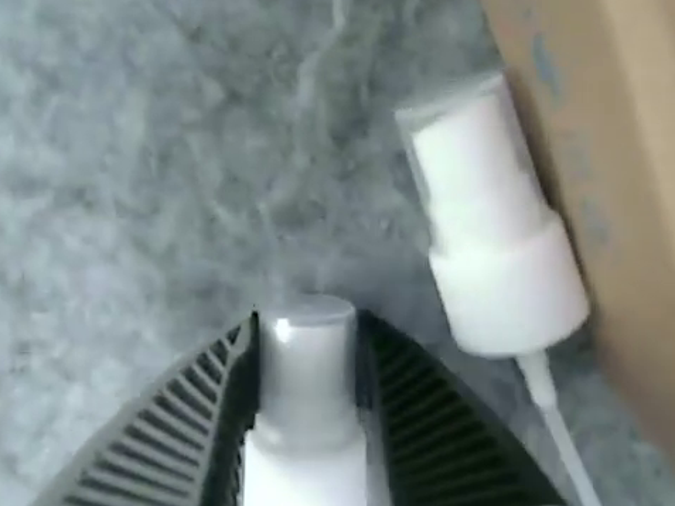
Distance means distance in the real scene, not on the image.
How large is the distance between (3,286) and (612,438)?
5.05 inches

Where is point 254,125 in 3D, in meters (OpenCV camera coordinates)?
(-0.016, -0.025, 0.124)

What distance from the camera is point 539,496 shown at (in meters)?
0.084

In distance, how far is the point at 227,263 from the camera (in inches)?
5.06

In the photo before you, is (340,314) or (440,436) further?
(340,314)

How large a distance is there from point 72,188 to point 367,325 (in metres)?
0.065

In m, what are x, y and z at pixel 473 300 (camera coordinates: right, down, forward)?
(0.022, 0.008, 0.105)

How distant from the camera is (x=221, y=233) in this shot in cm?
12.8

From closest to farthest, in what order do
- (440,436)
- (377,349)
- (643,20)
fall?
(643,20) < (440,436) < (377,349)

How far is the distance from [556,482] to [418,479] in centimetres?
5.5

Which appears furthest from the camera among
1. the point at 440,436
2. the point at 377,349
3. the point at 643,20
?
the point at 377,349

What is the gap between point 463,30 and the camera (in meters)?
0.117

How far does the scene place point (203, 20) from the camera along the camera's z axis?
0.401 ft

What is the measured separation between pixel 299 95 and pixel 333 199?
0.069 feet

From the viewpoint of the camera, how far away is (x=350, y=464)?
121 mm

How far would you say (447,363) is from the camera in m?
0.128

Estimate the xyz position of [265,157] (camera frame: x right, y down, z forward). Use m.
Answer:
(-0.014, -0.019, 0.125)

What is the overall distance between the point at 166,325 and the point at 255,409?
0.087 feet

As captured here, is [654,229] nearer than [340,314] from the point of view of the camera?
Yes

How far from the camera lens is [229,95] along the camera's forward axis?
12.4 cm

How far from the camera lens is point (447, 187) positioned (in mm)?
102

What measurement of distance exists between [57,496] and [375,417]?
0.048m

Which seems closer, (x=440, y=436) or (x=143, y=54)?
(x=440, y=436)
